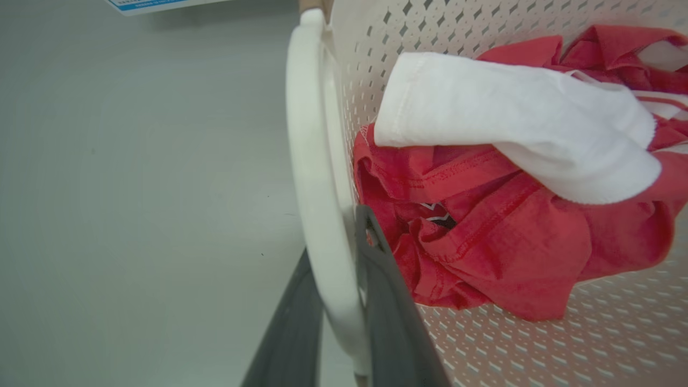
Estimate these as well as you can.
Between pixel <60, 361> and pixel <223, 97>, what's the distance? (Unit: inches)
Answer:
12.4 in
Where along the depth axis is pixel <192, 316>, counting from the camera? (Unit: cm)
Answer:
24.7 cm
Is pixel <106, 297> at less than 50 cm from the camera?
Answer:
yes
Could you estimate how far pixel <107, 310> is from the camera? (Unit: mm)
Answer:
251 mm
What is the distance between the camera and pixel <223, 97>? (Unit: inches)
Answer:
10.3 in
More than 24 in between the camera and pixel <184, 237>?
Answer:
no
